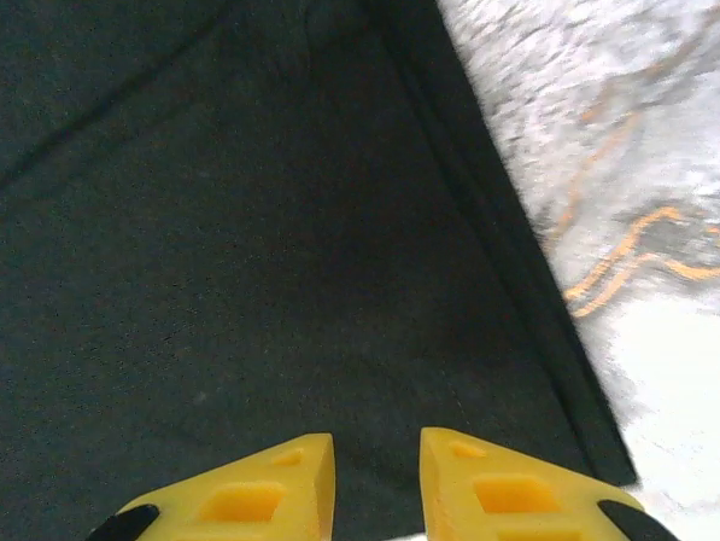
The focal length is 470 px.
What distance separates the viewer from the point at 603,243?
10.3 centimetres

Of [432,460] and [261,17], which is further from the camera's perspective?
[261,17]

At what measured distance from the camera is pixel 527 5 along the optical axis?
0.093 metres

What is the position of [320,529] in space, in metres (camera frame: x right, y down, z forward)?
(-0.006, 0.041, 0.074)

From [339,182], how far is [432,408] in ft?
0.204

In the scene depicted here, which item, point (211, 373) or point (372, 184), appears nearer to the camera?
point (372, 184)

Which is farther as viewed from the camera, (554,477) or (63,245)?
(63,245)

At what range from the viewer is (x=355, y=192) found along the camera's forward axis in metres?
0.110

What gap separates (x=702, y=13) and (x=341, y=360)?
10.7cm

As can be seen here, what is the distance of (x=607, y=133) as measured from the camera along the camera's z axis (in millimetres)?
97

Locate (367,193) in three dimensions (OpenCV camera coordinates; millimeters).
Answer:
(2, -18, 110)

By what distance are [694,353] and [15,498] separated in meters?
0.217

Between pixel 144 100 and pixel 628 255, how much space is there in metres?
0.118

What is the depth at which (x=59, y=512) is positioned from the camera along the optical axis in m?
0.165

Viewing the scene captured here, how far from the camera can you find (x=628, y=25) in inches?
3.55

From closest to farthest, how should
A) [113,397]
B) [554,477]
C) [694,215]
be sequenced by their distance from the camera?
[554,477]
[694,215]
[113,397]

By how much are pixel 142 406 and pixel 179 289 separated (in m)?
0.043

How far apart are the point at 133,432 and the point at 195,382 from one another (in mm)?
32

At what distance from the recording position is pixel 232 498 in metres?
0.071

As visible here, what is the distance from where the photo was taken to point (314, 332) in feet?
0.403

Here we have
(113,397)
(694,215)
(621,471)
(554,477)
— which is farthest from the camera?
(113,397)

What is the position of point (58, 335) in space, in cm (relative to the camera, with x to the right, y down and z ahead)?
(-9.0, 1.9, 14.1)

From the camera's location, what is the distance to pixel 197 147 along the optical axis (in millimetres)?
115
